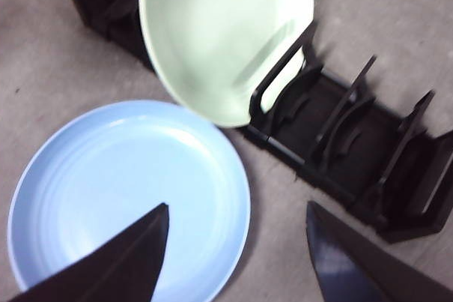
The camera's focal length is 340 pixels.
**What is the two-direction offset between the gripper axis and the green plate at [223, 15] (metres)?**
left: 0.012, then up: 0.060

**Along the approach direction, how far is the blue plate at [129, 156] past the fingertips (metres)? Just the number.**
0.192

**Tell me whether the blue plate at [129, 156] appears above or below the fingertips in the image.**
above

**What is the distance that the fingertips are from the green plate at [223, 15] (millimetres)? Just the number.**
234

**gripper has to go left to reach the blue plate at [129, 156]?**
yep

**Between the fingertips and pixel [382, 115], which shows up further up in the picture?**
pixel [382, 115]

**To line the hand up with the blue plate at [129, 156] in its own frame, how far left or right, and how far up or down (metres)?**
left: 0.103, then down: 0.067

